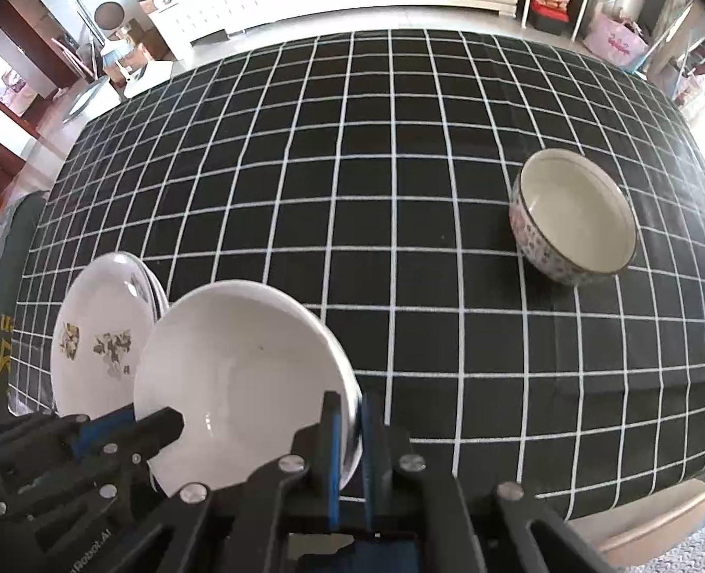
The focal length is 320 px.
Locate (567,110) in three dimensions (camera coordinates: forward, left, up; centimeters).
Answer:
(26.6, -24.7, 21.2)

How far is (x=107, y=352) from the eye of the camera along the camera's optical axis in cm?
23.0

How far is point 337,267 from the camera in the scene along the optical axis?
0.238 m

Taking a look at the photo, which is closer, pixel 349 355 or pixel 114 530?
pixel 114 530

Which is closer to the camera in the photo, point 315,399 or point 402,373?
point 315,399

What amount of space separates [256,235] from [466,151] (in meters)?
0.200

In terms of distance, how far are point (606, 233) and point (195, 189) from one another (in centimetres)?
36.2

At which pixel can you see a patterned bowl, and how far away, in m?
(575, 220), 0.182 m

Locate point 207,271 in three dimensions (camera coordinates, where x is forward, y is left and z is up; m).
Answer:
(0.253, 0.124, 0.015)

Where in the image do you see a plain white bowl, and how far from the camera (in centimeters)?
(243, 375), 14.6 centimeters

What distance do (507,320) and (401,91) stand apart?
0.255 meters

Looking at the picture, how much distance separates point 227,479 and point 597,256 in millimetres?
261

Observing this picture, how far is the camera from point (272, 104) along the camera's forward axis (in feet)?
1.024

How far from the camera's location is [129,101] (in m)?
0.398

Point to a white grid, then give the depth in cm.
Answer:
(374,198), 25.3 cm

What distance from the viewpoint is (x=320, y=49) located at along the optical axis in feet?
1.122

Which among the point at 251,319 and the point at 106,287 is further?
the point at 106,287

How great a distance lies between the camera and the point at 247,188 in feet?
0.903

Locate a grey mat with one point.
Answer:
(686, 563)

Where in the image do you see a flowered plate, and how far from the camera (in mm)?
(97, 344), 233 mm

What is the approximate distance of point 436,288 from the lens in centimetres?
22.3

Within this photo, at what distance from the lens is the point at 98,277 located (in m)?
0.231
